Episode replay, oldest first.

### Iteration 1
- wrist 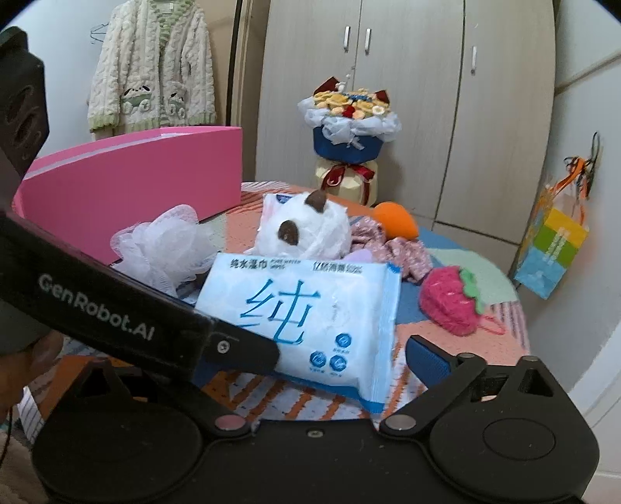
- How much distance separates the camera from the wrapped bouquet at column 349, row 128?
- 64.7cm

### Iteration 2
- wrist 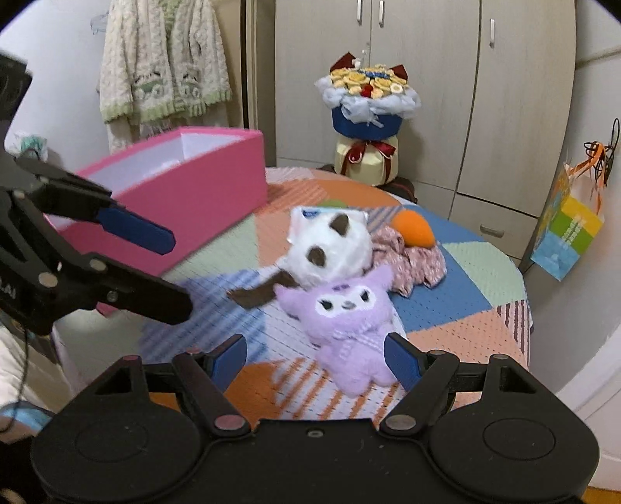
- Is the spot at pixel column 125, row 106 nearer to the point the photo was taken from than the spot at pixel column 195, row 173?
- no
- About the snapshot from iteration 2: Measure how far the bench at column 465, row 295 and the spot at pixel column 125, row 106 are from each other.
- 110.6cm
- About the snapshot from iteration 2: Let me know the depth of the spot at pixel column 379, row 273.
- 24.9cm
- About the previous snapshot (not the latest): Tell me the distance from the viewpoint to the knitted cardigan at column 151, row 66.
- 74.1cm
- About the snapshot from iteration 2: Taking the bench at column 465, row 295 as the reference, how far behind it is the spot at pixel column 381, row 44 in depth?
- 39.9cm
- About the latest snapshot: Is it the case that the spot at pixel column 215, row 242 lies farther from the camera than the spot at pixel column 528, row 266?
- no
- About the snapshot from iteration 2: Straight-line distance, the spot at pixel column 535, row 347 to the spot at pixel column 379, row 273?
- 70.3cm
